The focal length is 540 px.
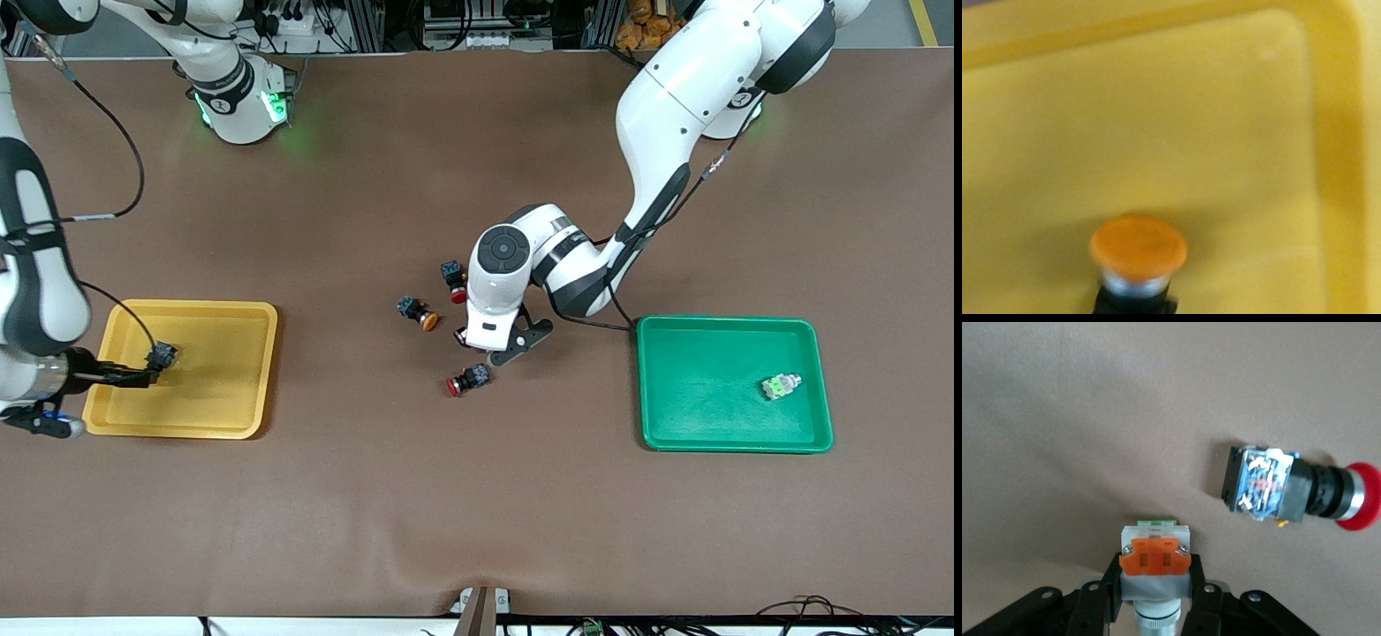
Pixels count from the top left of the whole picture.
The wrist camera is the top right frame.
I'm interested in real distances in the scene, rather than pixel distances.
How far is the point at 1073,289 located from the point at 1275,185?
0.102 m

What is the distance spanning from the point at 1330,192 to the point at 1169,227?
0.214ft

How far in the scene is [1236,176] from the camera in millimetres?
227

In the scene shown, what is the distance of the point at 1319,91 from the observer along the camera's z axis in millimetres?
210

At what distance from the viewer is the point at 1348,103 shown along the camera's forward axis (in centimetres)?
19.6

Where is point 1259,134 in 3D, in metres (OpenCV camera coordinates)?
(0.035, -0.009, 0.221)

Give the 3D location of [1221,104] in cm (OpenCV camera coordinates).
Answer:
(1.9, -2.1, 21.6)

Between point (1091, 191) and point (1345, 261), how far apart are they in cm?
10.8

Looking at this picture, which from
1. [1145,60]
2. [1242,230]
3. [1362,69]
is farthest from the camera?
[1242,230]

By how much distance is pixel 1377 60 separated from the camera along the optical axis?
0.607 feet

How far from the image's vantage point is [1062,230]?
0.767 ft

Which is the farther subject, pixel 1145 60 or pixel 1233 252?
pixel 1233 252

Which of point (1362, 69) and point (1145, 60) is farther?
point (1145, 60)

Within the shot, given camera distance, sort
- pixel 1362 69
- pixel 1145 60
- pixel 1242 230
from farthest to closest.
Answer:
1. pixel 1242 230
2. pixel 1145 60
3. pixel 1362 69

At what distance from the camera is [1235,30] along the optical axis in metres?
0.206

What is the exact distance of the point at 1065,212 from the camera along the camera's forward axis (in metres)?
0.231

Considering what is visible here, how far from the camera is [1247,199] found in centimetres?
23.1

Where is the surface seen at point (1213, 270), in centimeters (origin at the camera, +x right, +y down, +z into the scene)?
(1.8, 5.1, 24.3)

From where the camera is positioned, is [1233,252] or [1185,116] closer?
[1185,116]

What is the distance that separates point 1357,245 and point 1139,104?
0.327 feet

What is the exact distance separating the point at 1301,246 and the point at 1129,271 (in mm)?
79

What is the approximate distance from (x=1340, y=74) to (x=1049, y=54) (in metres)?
0.106

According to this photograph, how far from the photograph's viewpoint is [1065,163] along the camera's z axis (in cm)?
22.2
